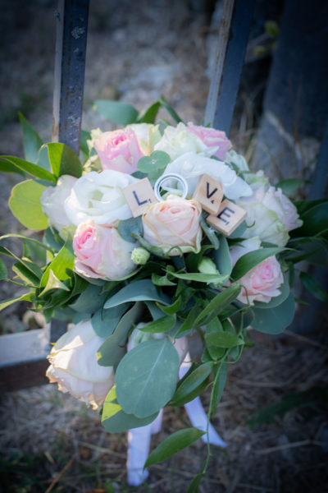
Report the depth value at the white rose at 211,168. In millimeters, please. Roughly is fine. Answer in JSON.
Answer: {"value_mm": 407}
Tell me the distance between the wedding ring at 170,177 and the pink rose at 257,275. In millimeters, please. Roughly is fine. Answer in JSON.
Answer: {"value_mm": 94}
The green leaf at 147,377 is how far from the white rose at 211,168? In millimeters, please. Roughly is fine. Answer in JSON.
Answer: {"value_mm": 154}
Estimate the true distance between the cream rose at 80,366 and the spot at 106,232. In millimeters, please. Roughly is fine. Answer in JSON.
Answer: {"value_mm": 101}
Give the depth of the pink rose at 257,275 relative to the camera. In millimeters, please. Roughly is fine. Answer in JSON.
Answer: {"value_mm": 409}
